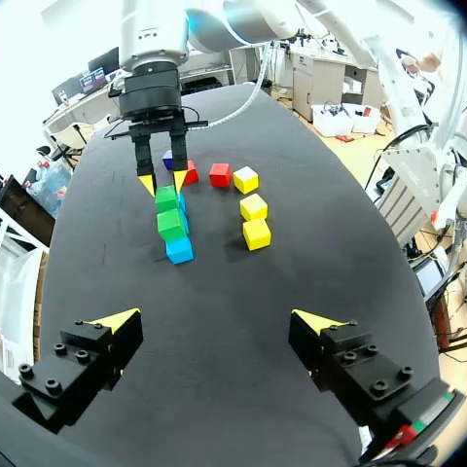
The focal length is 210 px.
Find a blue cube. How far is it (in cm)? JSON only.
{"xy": [180, 248], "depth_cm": 27.4}
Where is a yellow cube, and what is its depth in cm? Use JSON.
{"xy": [258, 235], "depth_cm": 26.4}
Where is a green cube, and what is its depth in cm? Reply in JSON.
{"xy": [171, 231], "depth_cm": 26.2}
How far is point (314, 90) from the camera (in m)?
1.413
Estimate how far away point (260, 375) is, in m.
0.201
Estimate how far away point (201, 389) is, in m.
0.201
